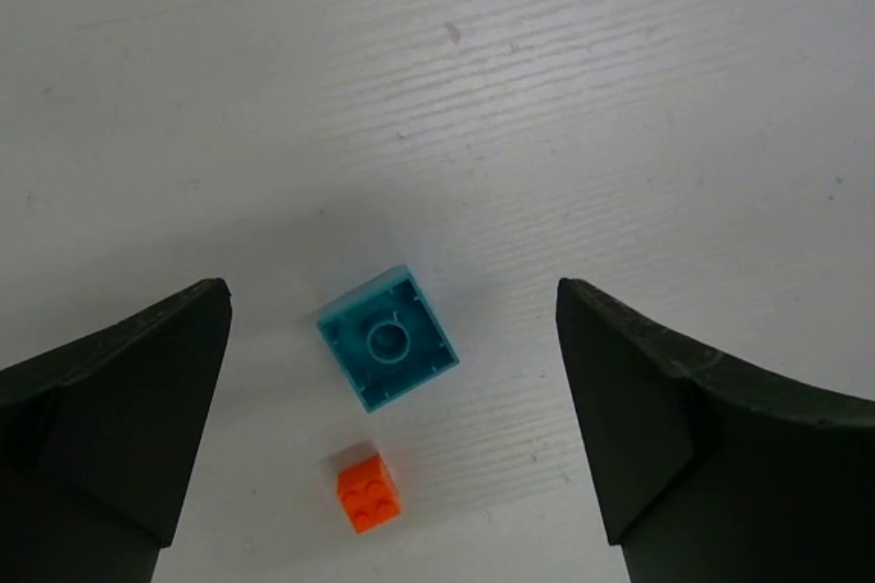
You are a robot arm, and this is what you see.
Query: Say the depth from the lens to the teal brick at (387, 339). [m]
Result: 0.179 m
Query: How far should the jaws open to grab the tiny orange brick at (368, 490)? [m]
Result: 0.017 m
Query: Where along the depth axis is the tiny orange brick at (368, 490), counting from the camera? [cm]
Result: 18.8 cm
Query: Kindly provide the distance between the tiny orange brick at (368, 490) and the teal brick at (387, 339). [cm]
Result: 5.1 cm
